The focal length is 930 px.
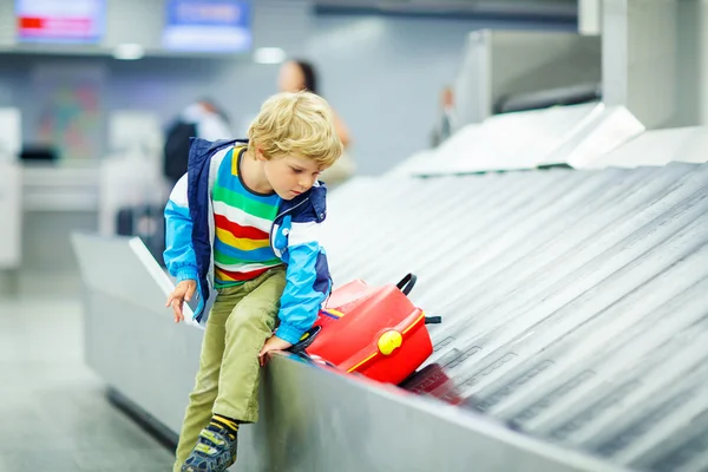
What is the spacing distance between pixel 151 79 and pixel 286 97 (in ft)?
35.4

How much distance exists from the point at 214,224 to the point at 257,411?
481 millimetres

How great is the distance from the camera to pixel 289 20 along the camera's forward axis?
1177cm

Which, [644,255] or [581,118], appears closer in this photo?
[644,255]

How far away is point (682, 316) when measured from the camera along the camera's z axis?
2.11 metres

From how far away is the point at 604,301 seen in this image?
2.33 m

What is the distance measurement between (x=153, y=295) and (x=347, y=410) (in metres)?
1.62

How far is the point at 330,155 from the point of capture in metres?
2.16

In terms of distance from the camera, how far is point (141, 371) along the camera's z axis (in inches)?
144

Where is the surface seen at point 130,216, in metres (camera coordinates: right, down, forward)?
(-2.51, -0.22, 10.43)

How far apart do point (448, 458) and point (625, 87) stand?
2910mm

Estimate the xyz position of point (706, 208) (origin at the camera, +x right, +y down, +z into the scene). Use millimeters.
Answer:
(1001, -79, 2645)

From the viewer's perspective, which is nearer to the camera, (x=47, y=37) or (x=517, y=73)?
(x=517, y=73)

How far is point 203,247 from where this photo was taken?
2.36 metres

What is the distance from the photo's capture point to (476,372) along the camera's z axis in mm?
2268

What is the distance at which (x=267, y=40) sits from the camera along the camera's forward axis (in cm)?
1175

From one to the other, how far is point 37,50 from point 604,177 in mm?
9479

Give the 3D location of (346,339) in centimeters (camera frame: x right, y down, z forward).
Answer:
(-2, 25, 229)

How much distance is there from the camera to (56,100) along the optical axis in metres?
12.3

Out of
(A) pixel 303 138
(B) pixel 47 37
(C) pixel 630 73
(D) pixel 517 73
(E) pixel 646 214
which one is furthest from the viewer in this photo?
(B) pixel 47 37

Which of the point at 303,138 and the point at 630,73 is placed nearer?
the point at 303,138

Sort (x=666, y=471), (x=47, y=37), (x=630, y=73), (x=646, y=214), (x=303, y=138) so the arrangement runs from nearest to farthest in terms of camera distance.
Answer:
(x=666, y=471)
(x=303, y=138)
(x=646, y=214)
(x=630, y=73)
(x=47, y=37)

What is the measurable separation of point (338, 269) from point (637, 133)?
1452mm
